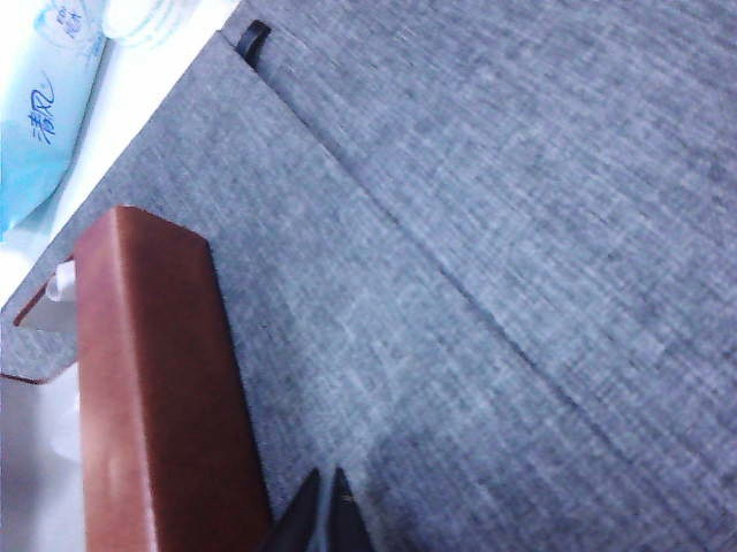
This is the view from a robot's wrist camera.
Distance of point <185, 179> from the lens? [cm] Answer in JSON.
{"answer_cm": 17.9}
So how far away from us is point <234, 314> in this picture? [cm] Answer in JSON.
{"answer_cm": 14.7}
Which of these two is further from the camera: point <393, 434>, point <690, 497>? Answer in JSON.
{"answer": "point <393, 434>"}
Which one is less deep in the scene, point <632, 16> or point <389, 153>? Answer in JSON.
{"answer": "point <632, 16>"}
How far does point <393, 434> sit from point <389, 153>? [cm] Answer in JSON.
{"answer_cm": 6.7}
Depth of point <553, 97> from the viewer? [cm] Answer in JSON.
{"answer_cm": 11.1}
